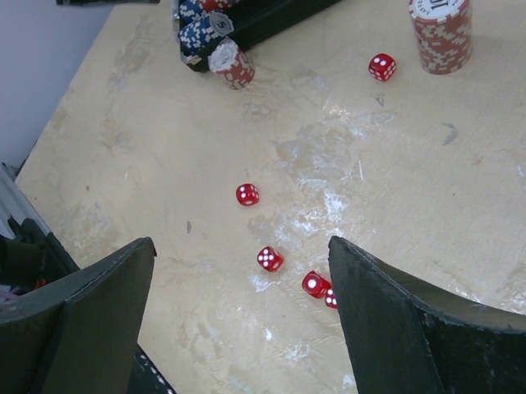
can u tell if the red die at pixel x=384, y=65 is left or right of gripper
Right

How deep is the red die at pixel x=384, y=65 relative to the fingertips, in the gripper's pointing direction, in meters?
0.225 m

